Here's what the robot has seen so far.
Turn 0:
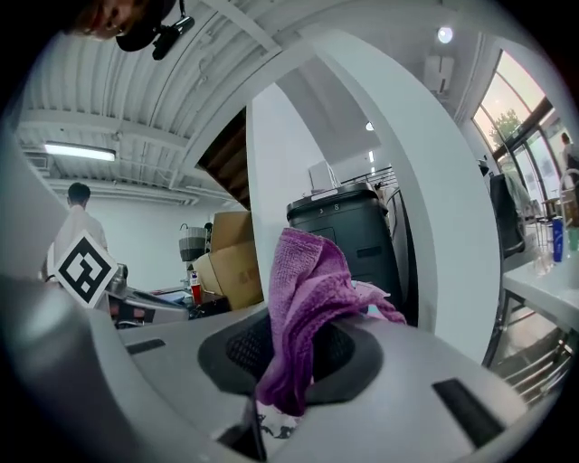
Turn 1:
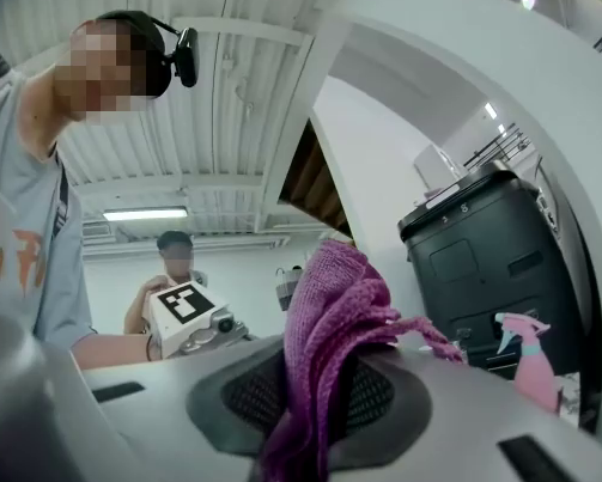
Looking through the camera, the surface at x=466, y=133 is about 3.02 metres away.
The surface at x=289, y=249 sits 3.86 metres from the camera.
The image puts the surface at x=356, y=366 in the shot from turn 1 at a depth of 0.08 metres.
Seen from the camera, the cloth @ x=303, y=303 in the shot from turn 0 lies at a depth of 0.08 metres.
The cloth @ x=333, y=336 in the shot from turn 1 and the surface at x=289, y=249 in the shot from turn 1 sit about 3.79 metres from each other.
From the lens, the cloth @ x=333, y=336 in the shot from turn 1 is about 0.08 metres away.
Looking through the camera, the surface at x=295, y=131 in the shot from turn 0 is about 1.77 metres away.
